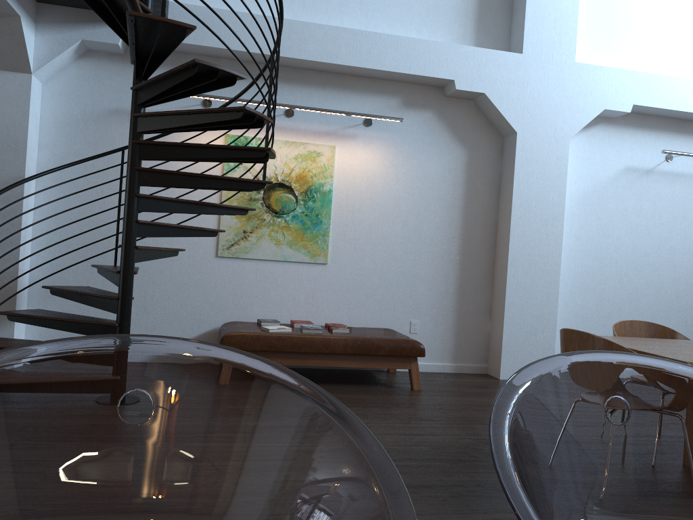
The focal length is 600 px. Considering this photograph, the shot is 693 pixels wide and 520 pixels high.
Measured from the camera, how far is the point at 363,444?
1.95 feet

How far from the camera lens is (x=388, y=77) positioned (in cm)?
609

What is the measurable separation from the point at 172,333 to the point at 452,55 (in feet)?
12.8

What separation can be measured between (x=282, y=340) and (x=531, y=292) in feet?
8.95

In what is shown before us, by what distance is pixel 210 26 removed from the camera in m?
5.53

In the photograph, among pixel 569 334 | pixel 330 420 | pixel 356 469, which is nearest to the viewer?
pixel 356 469

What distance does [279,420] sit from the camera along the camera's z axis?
66cm

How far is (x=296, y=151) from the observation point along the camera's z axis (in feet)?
19.7

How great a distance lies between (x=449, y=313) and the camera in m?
6.36

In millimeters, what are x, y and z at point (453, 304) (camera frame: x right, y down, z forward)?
(1131, 470, 6367)

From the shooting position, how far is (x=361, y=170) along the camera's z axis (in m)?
6.14

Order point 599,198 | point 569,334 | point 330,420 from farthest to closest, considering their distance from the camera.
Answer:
point 599,198, point 569,334, point 330,420

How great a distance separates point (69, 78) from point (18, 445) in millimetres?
5746

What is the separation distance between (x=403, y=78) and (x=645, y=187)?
10.1ft

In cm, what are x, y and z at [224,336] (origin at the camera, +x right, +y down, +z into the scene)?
(-102, 64, 502)

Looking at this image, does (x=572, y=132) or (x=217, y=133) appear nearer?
(x=217, y=133)

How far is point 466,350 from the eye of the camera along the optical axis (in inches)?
252

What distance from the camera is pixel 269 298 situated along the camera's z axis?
5.98 metres

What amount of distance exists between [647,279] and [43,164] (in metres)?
6.45

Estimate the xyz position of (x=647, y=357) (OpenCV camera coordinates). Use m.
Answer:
(0.43, 0.14, 0.86)

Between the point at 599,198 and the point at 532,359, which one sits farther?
the point at 599,198

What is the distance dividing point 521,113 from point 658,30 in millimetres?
2155

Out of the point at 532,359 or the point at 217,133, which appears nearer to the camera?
the point at 217,133
